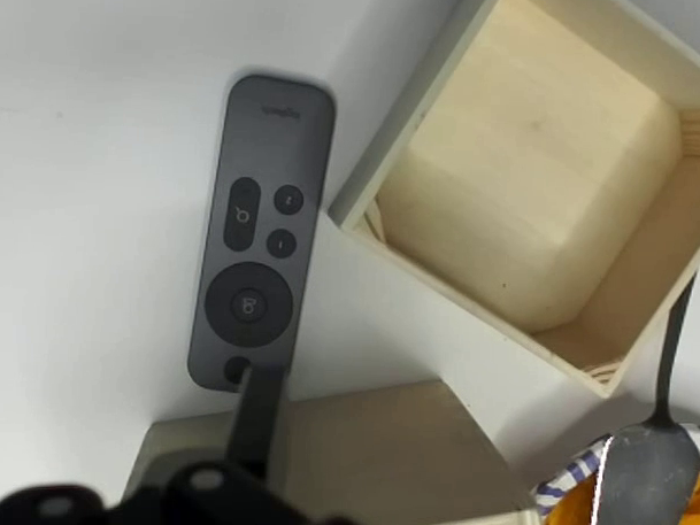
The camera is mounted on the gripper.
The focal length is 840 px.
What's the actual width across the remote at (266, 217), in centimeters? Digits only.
4.8

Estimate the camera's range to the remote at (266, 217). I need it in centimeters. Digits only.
37.0

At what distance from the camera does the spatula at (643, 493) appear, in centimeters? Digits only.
38.0

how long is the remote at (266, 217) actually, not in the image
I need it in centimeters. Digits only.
14.1

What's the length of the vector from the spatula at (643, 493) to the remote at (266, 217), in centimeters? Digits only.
20.9

